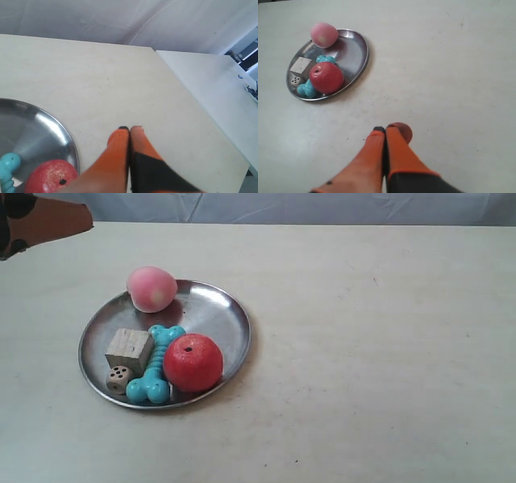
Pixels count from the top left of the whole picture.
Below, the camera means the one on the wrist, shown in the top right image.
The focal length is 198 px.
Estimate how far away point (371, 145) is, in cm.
9.1
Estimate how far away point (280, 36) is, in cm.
77.4
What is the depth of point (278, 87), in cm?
60.8
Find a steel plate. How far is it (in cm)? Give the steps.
Pixel: (355, 48)
Edge pixels: (286, 81), (368, 50)
Span in the image = √((368 - 286)² + (81 - 50)²) = 88 px
Actual span ≈ 26.1 cm
Depth = focal length · actual span / span in the image = 198 · 26.1 / 88 = 58.7 cm
